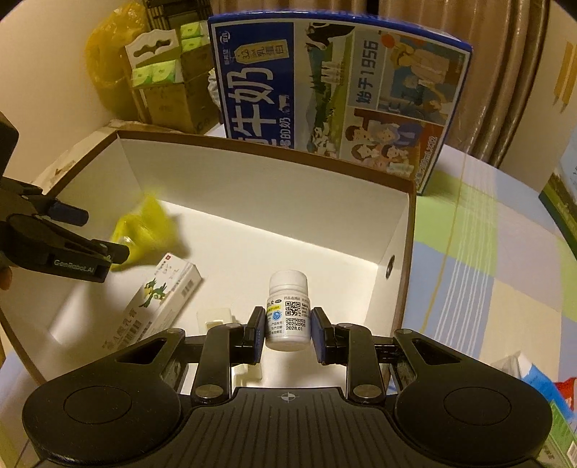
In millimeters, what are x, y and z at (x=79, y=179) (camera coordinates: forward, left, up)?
(239, 244, 82)

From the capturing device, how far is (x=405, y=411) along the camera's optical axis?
48 millimetres

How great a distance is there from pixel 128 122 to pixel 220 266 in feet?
4.459

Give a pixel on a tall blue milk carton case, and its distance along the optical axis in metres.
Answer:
(335, 94), 0.261 metres

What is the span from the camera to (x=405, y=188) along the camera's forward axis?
0.646 ft

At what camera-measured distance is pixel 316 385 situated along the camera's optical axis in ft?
0.699

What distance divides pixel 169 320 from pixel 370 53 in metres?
0.336

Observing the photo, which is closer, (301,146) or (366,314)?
(366,314)

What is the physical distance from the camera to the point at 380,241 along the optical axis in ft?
0.832

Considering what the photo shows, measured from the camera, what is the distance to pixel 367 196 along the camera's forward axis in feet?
0.718

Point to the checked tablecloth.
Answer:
(487, 270)

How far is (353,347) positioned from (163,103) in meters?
1.225

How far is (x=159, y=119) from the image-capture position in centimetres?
103.5

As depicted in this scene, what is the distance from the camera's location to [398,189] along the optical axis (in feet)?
0.655

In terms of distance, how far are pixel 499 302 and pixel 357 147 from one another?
0.868ft

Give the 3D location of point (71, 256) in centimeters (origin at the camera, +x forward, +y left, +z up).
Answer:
(13.3, 14.0, -0.5)

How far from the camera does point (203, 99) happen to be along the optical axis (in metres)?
0.990

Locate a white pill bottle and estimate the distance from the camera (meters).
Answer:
(289, 306), 0.131 meters

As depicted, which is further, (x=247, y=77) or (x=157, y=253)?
(x=157, y=253)

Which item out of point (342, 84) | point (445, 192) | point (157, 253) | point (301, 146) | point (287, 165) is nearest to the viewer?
point (287, 165)
